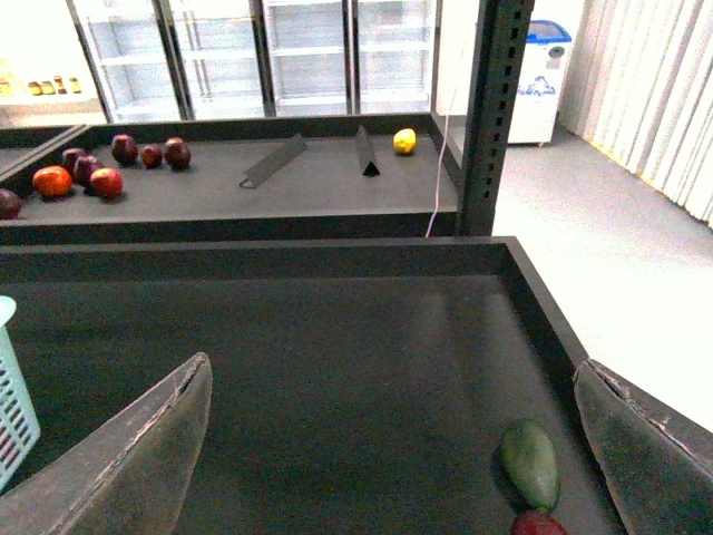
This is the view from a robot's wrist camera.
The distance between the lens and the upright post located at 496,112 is 70 centimetres.
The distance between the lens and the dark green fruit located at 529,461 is 46 centimetres.
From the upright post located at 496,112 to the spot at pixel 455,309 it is 32 centimetres.
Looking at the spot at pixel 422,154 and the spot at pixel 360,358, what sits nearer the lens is the spot at pixel 360,358.
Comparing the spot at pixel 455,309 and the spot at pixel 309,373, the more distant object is the spot at pixel 455,309.
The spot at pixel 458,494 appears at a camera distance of 47 centimetres.
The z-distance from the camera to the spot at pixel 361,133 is 144 centimetres.
